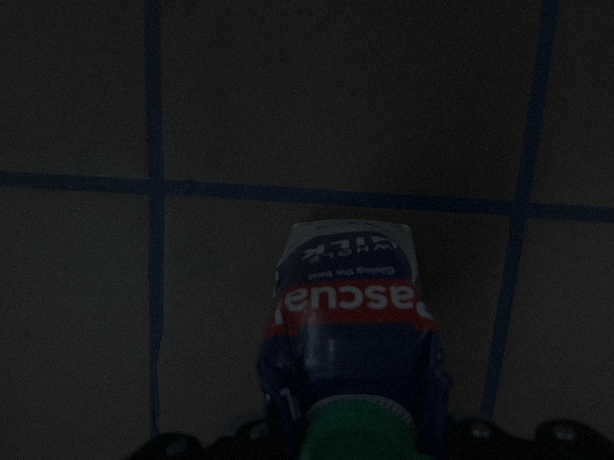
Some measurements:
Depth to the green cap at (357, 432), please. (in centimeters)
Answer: 11
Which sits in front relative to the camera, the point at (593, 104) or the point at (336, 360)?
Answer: point at (336, 360)
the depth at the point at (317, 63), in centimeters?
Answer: 27
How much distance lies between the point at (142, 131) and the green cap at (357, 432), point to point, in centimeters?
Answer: 24
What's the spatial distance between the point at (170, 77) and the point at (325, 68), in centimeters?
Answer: 10
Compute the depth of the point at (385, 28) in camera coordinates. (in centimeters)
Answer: 27
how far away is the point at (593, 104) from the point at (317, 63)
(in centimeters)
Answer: 17
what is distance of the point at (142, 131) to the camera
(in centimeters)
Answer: 28
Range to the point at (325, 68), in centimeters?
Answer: 27
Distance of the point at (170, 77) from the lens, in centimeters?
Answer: 27
